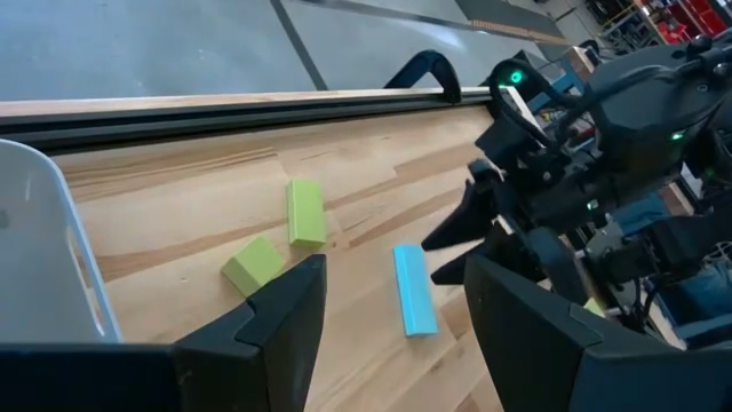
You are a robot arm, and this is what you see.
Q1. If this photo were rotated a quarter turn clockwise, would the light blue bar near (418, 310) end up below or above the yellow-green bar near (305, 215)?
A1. Below

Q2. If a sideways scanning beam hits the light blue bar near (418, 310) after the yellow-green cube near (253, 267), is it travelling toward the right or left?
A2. Right

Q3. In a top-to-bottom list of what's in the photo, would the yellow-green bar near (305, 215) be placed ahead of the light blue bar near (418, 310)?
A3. Yes

